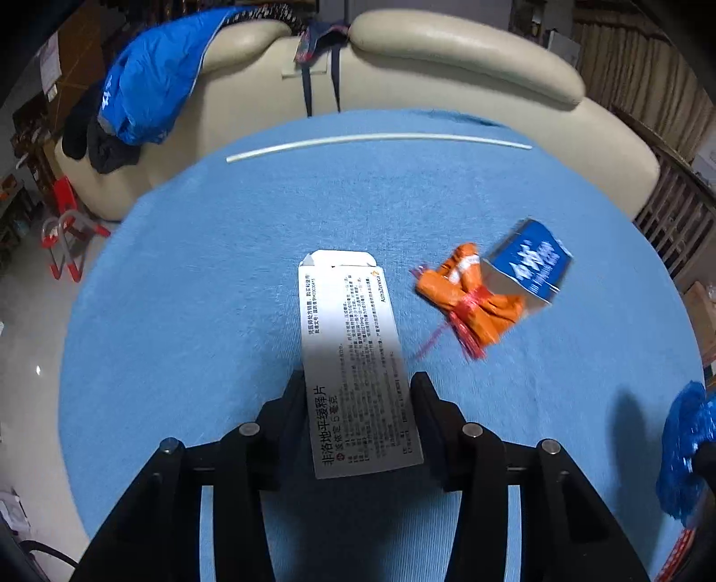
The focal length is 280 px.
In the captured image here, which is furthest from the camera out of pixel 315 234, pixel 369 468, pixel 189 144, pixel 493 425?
pixel 189 144

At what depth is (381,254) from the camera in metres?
0.222

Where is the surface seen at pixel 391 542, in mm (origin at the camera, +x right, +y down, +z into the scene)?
(19, 128, 108)

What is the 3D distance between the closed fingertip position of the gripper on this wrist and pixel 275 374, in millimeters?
60

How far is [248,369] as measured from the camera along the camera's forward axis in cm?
16.4

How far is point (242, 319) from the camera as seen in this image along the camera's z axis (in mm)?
184

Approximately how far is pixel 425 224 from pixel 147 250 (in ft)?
0.944

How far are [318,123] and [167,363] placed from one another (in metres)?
0.437

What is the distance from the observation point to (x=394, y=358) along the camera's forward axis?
0.120m

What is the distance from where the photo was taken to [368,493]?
0.125 metres

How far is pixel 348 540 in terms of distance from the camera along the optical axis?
109mm

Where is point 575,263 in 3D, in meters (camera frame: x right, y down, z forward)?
(0.242, -0.048, 0.232)

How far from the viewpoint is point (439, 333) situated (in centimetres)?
18.2

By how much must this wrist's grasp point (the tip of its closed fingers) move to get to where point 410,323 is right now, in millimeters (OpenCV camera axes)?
(37, -24, 55)

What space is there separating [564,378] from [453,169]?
28.5 centimetres

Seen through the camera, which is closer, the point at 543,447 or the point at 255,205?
the point at 543,447

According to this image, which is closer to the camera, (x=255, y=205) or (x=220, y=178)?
(x=255, y=205)

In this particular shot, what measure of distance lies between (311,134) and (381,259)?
0.963ft

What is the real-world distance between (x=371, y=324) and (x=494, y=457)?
0.080m

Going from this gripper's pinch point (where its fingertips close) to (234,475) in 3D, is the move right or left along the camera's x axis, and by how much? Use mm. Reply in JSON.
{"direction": "left", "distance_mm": 32}

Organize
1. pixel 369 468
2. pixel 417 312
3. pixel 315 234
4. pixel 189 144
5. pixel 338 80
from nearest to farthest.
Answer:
1. pixel 369 468
2. pixel 417 312
3. pixel 315 234
4. pixel 338 80
5. pixel 189 144

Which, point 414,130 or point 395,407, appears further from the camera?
point 414,130

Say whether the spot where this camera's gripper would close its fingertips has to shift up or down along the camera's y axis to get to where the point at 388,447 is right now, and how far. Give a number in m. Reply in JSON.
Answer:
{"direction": "down", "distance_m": 0.021}

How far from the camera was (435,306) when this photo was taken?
0.194 meters

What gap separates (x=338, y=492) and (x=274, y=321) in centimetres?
11.8

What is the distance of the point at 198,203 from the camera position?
267 mm

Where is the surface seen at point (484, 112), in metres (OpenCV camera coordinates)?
(0.276, -0.422, 0.439)
